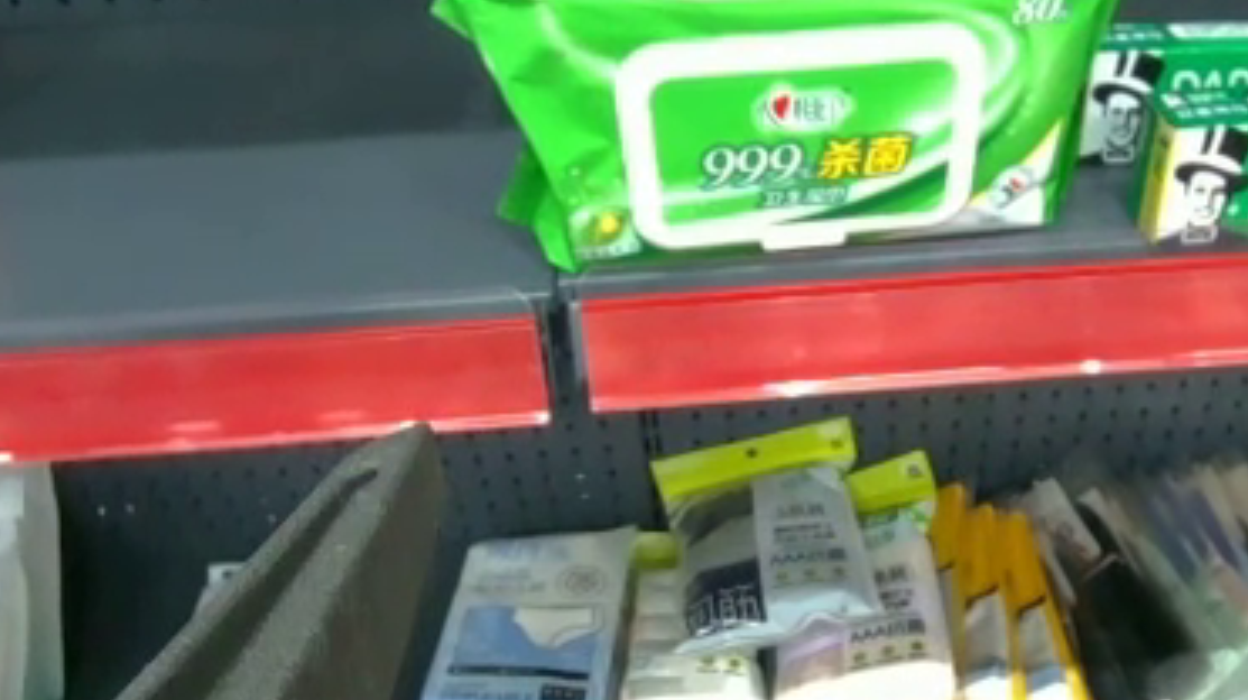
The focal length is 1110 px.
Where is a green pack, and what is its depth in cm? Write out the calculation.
Pixel: (788, 68)
Edges: (505, 97), (1089, 57)
Apparent size = √((1089 − 505)² + (97 − 57)²) = 585 px
Actual size ≈ 18.1 cm
Depth = focal length × actual size ÷ apparent size = 1110 × 18.1 ÷ 585 = 34.3 cm
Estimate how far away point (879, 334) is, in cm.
38.0
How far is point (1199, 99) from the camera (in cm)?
37.2
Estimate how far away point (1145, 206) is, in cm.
38.1
